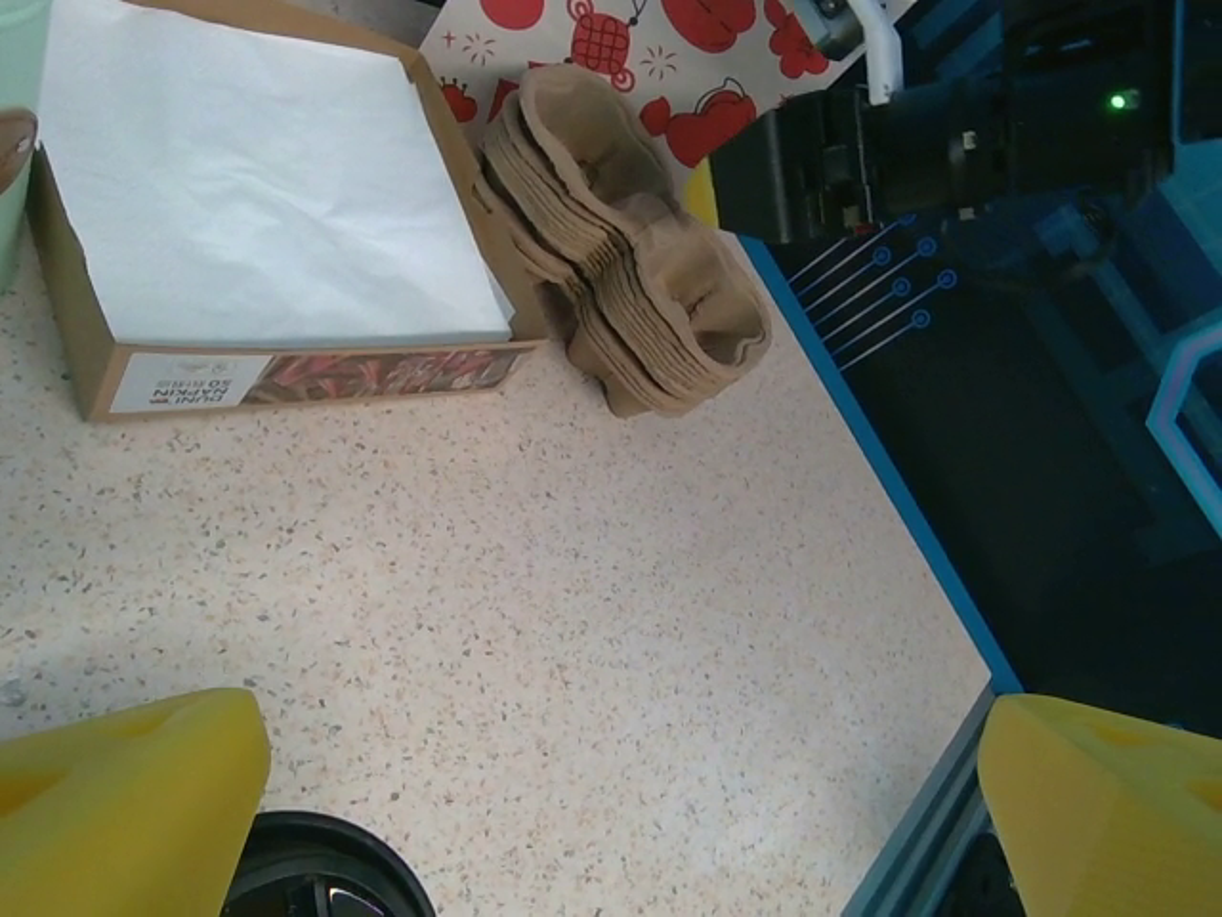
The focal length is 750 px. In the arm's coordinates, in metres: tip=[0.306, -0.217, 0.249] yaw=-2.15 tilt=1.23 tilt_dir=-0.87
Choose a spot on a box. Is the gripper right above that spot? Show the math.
Box: pixel (121, 381)
Going straight down, the gripper lands at: (300, 849)
Offset right in the picture ~ -0.082 m
Offset up in the picture ~ 0.158 m
Picture right, in the arm's axes = (cos(yaw), sin(yaw)) = (cos(-2.15), sin(-2.15)) = (-0.547, -0.837)
Picture up, in the arm's axes = (-sin(yaw), cos(yaw)) = (0.837, -0.547)
Move = offset right * picture right + offset up * picture up = -0.082 * (-0.547, -0.837) + 0.158 * (0.837, -0.547) = (0.177, -0.018) m
New position = tip + move = (0.306, -0.217) + (0.177, -0.018) = (0.483, -0.235) m
Distance to move = sqrt(0.177**2 + (-0.018)**2) = 0.178 m
Lined up (within 0.02 m)? 0.178 >= 0.02, so no
